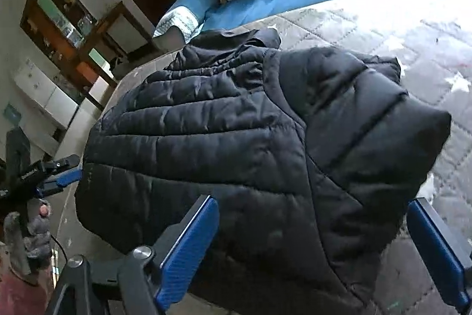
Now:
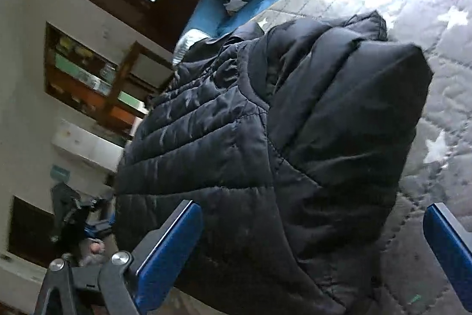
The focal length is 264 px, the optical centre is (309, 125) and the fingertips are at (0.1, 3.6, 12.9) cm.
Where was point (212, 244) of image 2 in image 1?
[232, 240]
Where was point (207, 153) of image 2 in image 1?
[231, 151]
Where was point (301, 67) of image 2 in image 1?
[345, 99]
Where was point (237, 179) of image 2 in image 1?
[270, 184]
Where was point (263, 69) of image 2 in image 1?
[301, 87]
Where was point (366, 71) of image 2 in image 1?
[411, 124]
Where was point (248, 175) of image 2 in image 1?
[283, 183]
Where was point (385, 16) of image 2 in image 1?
[400, 64]
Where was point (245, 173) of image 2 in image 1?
[280, 181]
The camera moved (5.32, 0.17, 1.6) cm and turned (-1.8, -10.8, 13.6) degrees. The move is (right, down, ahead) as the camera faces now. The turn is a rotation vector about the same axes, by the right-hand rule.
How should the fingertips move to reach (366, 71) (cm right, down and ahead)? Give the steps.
In image 1: (411, 124)
Lens distortion: small
Without the rotation = (411, 124) rotated by (1.8, 10.8, -13.6) degrees = (469, 83)
Parallax in x = 469 - 366 = 103 px
Pixels from centre = 469 - 309 = 160 px
Depth = (focal length * move right - pixels from centre * move ahead) / parallax = (264 * 5.32 - 160 * 1.6) / 103 = (1404.48 - 256) / 103 = 1148.48 / 103 = 11.2 cm
Right of the camera = (x - centre x) * depth / focal length = (366 - 309) * 11.2 / 264 = 2.4 cm
Down from the camera = (y - centre y) * depth / focal length = (71 - 125) * 11.2 / 264 = -2.3 cm
Offset = (right, down, depth) - fingertips = (2.4, -2.3, 11.2) - (0.1, 3.6, 12.9) = (2.3, -5.9, -1.7) cm
If I closed now, would that point be between the fingertips? no
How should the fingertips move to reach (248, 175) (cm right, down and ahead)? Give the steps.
In image 1: (283, 183)
Lens distortion: small
Without the rotation = (283, 183) rotated by (1.8, 10.8, -13.6) degrees = (346, 173)
Parallax in x = 346 - 248 = 98 px
Pixels from centre = 346 - 309 = 37 px
Depth = (focal length * move right - pixels from centre * move ahead) / parallax = (264 * 5.32 - 37 * 1.6) / 98 = (1404.48 - 59.2) / 98 = 1345.28 / 98 = 13.7 cm
Right of the camera ≈ -3.3 cm
Down from the camera ≈ 2.7 cm
Offset = (right, down, depth) - fingertips = (-3.3, 2.7, 13.7) - (0.1, 3.6, 12.9) = (-3.4, -0.9, 0.8) cm
If I closed now, would that point be between the fingertips? maybe
